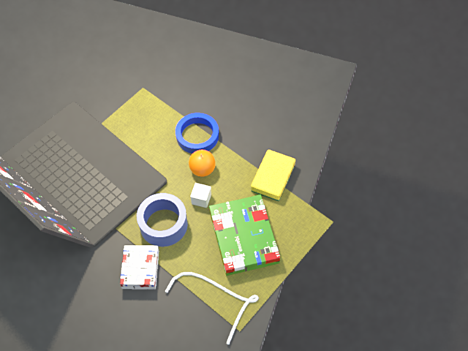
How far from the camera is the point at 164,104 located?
1543 mm

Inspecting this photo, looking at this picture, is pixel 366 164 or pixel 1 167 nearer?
pixel 1 167

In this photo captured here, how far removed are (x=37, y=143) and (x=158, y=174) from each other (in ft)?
0.97

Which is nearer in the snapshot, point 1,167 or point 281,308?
point 1,167

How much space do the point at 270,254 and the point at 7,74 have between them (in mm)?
821

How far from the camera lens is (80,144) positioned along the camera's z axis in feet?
4.83

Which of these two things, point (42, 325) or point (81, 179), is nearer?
point (42, 325)

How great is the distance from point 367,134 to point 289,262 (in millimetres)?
1191

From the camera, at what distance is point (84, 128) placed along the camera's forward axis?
149.4 cm

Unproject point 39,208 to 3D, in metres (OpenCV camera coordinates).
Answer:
(-0.389, 0.065, 1.271)

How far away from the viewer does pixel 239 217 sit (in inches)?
53.09

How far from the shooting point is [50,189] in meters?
1.41

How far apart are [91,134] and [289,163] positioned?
1.535 ft

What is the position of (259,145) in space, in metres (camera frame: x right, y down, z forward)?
(0.059, -0.069, 1.482)

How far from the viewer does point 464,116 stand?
2438 mm

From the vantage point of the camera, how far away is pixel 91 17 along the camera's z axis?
1697 mm

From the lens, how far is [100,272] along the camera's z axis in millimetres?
1323
